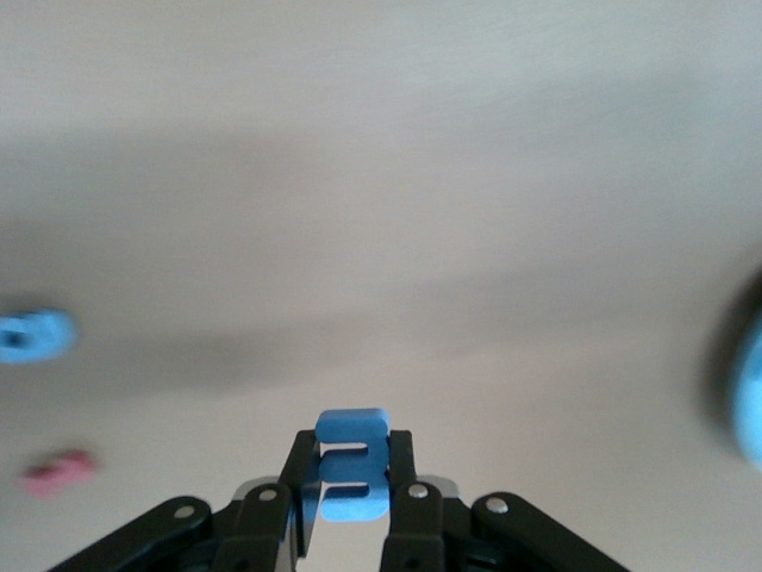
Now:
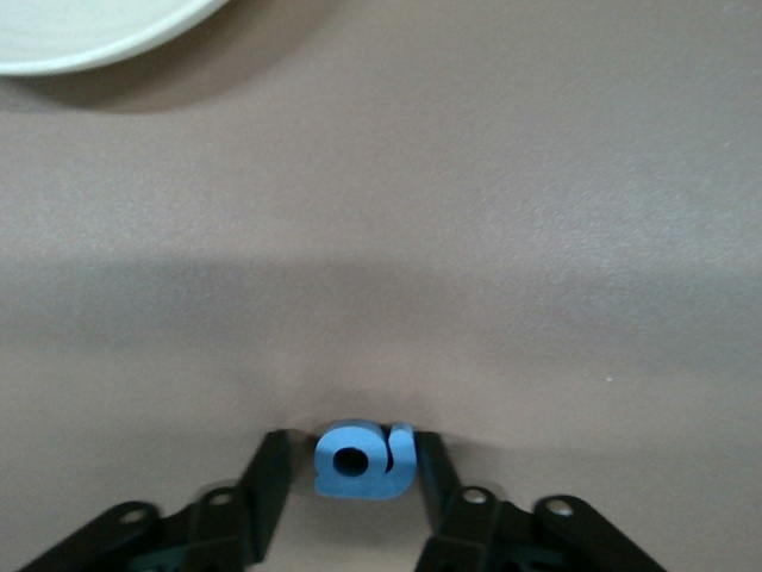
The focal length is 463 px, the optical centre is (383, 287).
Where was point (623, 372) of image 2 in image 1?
[178, 249]
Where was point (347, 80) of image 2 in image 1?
out of view
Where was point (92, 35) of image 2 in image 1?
out of view
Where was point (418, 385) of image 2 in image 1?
[42, 280]
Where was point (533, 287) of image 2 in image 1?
[98, 203]
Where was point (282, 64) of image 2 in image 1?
out of view
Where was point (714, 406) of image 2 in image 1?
[243, 260]
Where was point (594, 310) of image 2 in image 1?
[146, 212]
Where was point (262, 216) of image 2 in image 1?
out of view
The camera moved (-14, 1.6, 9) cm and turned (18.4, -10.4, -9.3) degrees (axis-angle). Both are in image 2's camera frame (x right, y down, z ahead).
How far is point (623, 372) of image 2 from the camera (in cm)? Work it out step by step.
In image 1: (178, 249)
Lens distortion: small
Corrected for the turn = (178, 249) rotated by (-18.4, 10.4, 9.3) degrees = (266, 372)
Shift in x = 266 − 623 = -357 px
Pixels from centre = 266 − 383 = -117 px
Depth = (focal length × move right − pixels from centre × move ahead) / shift = (463 × (-14) − (-117) × 9) / (-357) = (-6482 − (-1053)) / (-357) = -5429 / (-357) = 15.2 cm
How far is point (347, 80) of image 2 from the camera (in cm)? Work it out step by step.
In image 1: out of view, so can't triangulate
Estimated depth ≈ 15.0 cm
